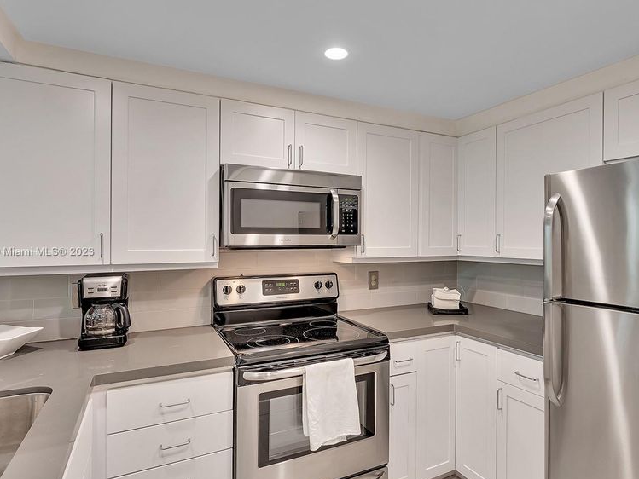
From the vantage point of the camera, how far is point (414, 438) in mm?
2181

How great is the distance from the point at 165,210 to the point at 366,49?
1.19m

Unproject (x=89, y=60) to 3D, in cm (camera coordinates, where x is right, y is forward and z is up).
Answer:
(-102, 185, 79)

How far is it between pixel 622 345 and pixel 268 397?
1373 millimetres

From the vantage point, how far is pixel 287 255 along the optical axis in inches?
99.5

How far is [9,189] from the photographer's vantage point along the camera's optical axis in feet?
5.62

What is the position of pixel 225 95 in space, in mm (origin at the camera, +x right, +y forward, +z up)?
(-479, 2101, 743)

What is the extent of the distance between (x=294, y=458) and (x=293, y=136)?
1.65 m

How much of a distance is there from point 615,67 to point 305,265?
193 cm

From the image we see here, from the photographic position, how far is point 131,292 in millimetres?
2136

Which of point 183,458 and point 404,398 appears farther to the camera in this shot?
point 404,398

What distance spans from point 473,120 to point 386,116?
0.63 meters

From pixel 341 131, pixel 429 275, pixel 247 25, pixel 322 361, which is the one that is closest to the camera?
pixel 247 25

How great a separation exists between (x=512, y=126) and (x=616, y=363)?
1.57 m

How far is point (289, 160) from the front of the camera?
2.23 meters

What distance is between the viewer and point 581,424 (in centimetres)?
134

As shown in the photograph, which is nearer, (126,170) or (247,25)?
(247,25)

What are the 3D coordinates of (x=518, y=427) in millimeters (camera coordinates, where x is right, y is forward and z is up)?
(998, 1908, -943)

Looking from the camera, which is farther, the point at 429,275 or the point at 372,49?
the point at 429,275

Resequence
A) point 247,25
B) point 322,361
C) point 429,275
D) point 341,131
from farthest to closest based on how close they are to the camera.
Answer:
point 429,275
point 341,131
point 322,361
point 247,25

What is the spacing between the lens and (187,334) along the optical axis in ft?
6.83

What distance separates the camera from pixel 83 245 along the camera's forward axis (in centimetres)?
182

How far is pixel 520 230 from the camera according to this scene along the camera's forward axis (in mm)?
2282
